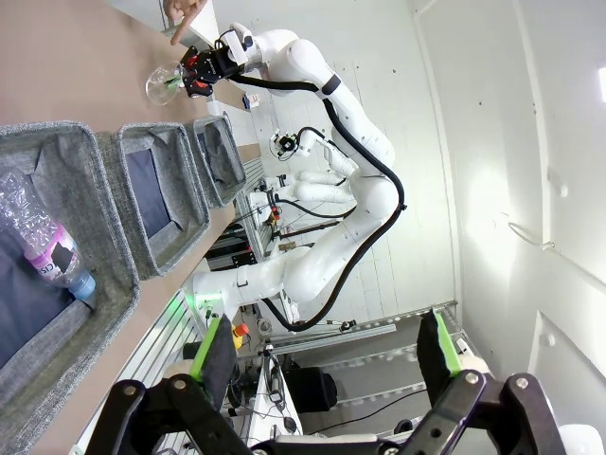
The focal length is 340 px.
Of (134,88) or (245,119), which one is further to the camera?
(245,119)

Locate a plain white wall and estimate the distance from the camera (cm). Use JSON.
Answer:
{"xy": [492, 142], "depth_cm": 252.1}

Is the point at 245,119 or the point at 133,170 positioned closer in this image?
the point at 133,170

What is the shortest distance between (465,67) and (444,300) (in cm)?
272.1

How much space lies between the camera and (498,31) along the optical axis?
6.451ft

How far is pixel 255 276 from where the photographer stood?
1005 mm

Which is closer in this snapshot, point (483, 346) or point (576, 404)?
point (576, 404)

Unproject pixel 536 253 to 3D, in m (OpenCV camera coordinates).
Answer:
(1.732, 0.153, 2.183)

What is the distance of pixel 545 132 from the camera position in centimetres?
181.8

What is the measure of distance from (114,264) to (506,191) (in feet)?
9.32

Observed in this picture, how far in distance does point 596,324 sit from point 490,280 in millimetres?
1438

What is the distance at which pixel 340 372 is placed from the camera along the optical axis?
354.5cm

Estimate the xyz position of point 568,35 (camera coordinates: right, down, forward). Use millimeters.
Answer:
(1517, -1141, 1313)

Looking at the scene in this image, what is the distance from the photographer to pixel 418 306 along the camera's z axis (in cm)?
401.5

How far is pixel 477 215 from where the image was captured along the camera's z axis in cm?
304.7

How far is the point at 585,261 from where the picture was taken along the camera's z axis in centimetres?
163.9

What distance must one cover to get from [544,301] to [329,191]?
1830 mm

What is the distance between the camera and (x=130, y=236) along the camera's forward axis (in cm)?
42.0
